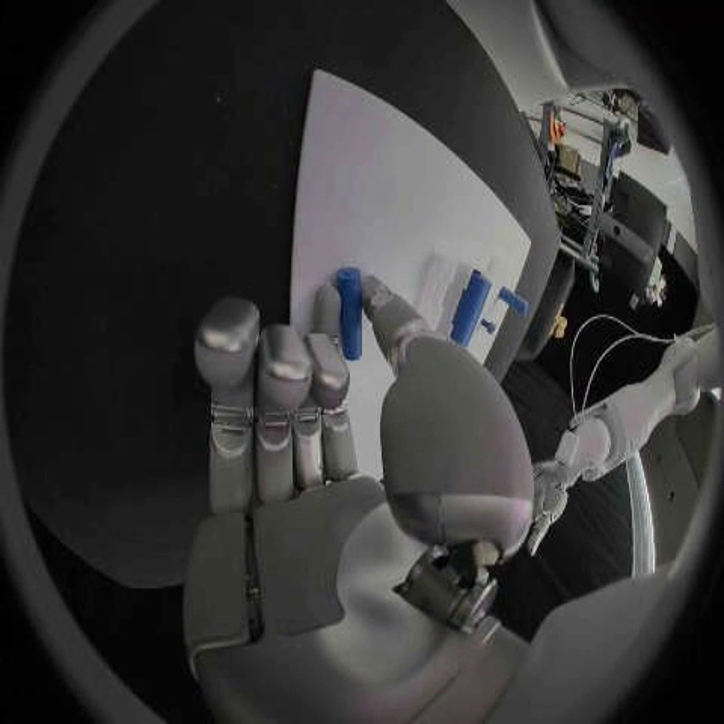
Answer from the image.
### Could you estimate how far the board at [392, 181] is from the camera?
10.6 cm

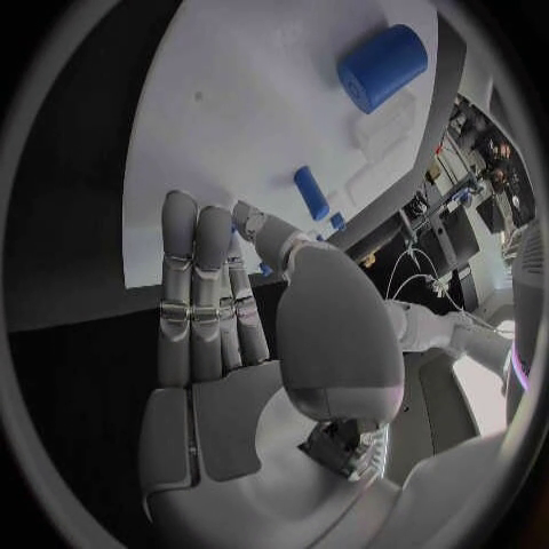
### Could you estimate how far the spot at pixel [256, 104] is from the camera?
7.0 cm

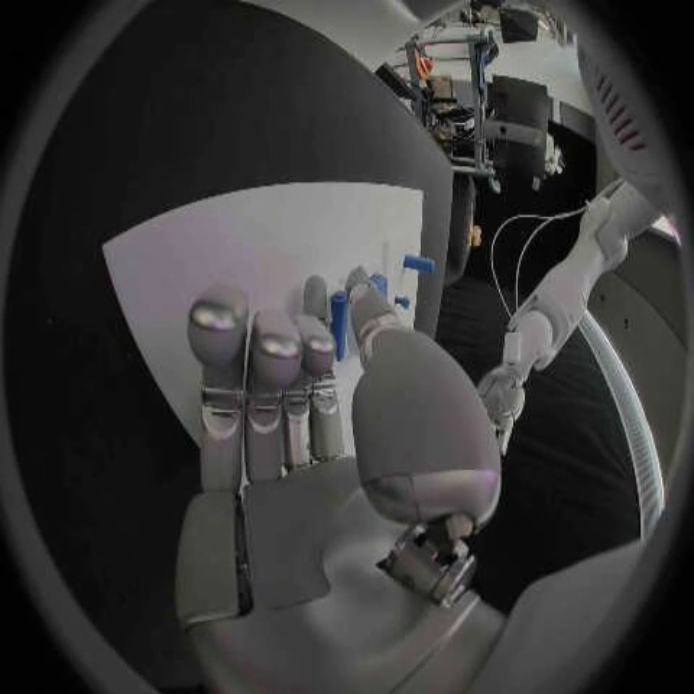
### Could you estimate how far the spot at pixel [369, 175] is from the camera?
16.6 cm

